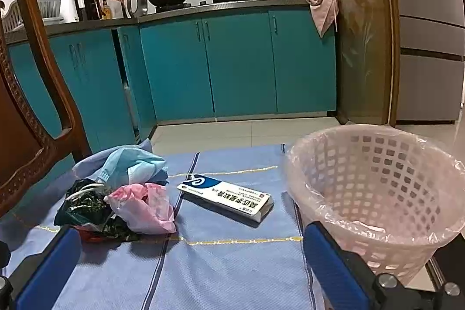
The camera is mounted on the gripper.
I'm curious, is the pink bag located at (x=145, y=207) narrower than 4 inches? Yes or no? yes
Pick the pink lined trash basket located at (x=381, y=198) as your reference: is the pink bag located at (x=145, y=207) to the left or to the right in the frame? left
